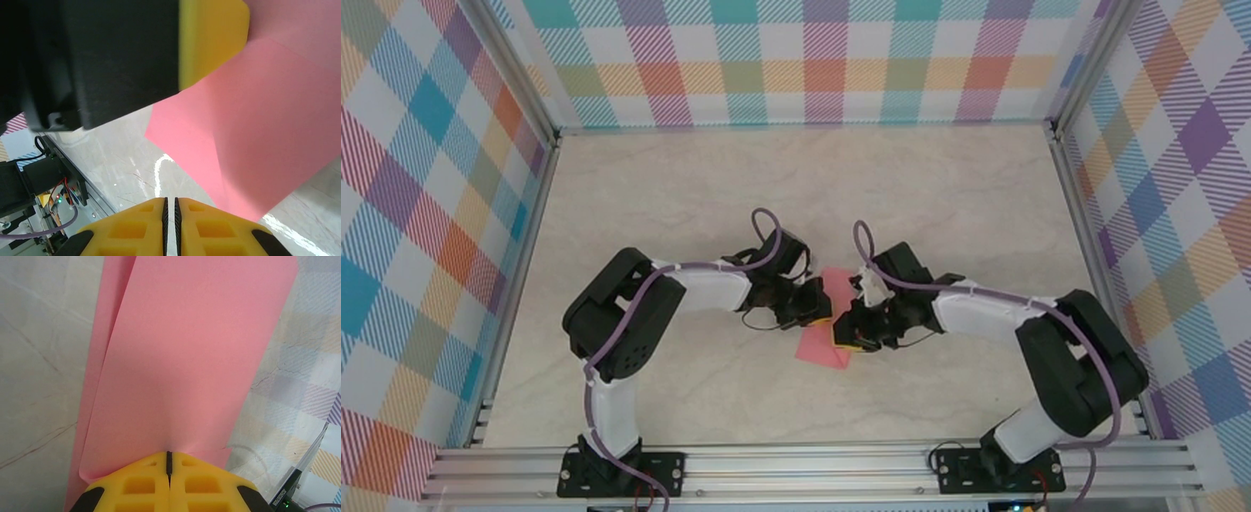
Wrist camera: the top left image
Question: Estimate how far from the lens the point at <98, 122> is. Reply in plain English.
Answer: Somewhere near 68 mm.

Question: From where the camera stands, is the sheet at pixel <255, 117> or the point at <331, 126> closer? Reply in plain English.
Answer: The point at <331, 126> is nearer.

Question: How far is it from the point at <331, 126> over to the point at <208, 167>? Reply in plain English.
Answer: Somewhere around 67 mm.

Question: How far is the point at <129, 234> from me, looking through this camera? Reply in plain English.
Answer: Depth: 71 mm.

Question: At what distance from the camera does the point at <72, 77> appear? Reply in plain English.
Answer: That's 64 mm.

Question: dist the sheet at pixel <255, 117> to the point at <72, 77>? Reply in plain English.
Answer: Around 76 mm.

